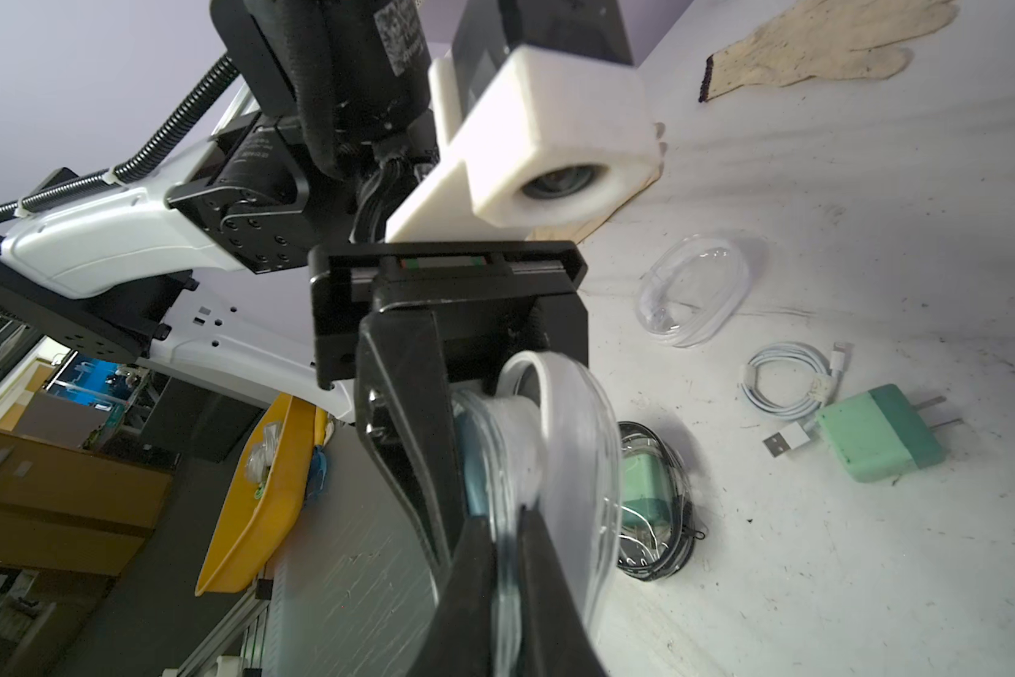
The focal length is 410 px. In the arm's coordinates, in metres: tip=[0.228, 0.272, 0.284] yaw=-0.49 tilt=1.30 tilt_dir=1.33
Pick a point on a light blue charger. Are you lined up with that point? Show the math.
Light blue charger: pixel (478, 473)
Spot straight below the gripper: (808, 645)
Offset right in the picture: about -0.007 m
Offset up in the picture: about 0.015 m
Picture right, in the arm's axes = (cos(yaw), sin(yaw)) = (cos(-0.49), sin(-0.49)) = (0.882, -0.471)
Picture up, in the arm's axes = (-sin(yaw), cos(yaw)) = (0.471, 0.882)
Move = offset right * picture right + offset up * picture up = -0.007 * (0.882, -0.471) + 0.015 * (0.471, 0.882) = (0.001, 0.017) m
New position = tip + move = (0.228, 0.272) + (0.001, 0.017) = (0.229, 0.289) m
Distance to move = sqrt(0.001^2 + 0.017^2) = 0.017 m
Lined up (within 0.02 m)? 0.017 < 0.02, so yes
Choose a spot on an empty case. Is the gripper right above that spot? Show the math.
Empty case: pixel (694, 294)
Spot straight below the gripper: (808, 645)
Offset right in the picture: about 0.015 m (measured parallel to the ground, though from here the point appears left of the landing spot)
Offset up in the picture: about 0.244 m
Picture right, in the arm's axes = (cos(yaw), sin(yaw)) = (cos(-0.49), sin(-0.49)) = (0.882, -0.471)
Picture up, in the arm's axes = (-sin(yaw), cos(yaw)) = (0.471, 0.882)
Move = offset right * picture right + offset up * picture up = 0.015 * (0.882, -0.471) + 0.244 * (0.471, 0.882) = (0.128, 0.208) m
New position = tip + move = (0.228, 0.272) + (0.128, 0.208) = (0.356, 0.480) m
Distance to move = sqrt(0.128^2 + 0.208^2) = 0.244 m
Lined up (within 0.02 m)? 0.244 >= 0.02, so no
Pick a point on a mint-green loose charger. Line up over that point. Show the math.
Mint-green loose charger: pixel (881, 432)
Spot straight below the gripper: (808, 645)
Offset right in the picture: about 0.085 m
Offset up in the picture: about 0.086 m
Picture right, in the arm's axes = (cos(yaw), sin(yaw)) = (cos(-0.49), sin(-0.49)) = (0.882, -0.471)
Picture up, in the arm's axes = (-sin(yaw), cos(yaw)) = (0.471, 0.882)
Move = offset right * picture right + offset up * picture up = 0.085 * (0.882, -0.471) + 0.086 * (0.471, 0.882) = (0.115, 0.036) m
New position = tip + move = (0.228, 0.272) + (0.115, 0.036) = (0.343, 0.308) m
Distance to move = sqrt(0.115^2 + 0.036^2) = 0.121 m
Already lined up (within 0.02 m)? 0.121 >= 0.02, so no
